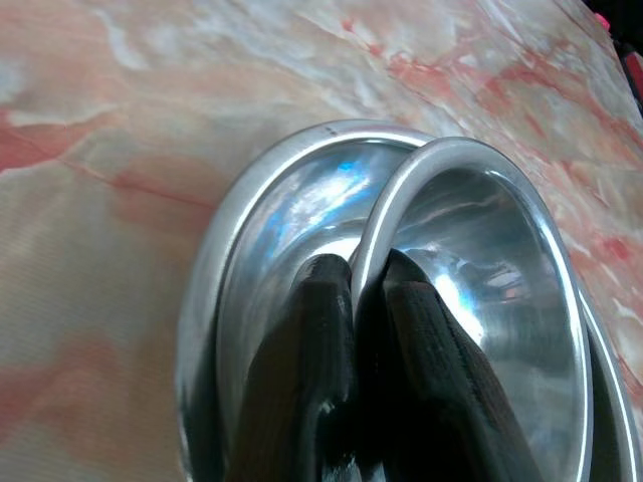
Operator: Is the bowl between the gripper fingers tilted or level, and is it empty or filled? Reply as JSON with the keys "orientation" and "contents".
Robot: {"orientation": "tilted", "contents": "empty"}
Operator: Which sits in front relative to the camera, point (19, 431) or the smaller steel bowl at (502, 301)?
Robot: point (19, 431)
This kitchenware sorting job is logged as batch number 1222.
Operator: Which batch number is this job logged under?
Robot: Batch 1222
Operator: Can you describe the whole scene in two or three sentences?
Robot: Two dark gripper fingers pinch the rim of a shiny metal bowl, which is tilted over another metal bowl. They are on a surface with a marbled pattern in cream, white and reddish tones. A dark area with bits of pink or red shows at the top right corner.
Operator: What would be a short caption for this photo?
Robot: Gripper pinching a steel bowl's rim
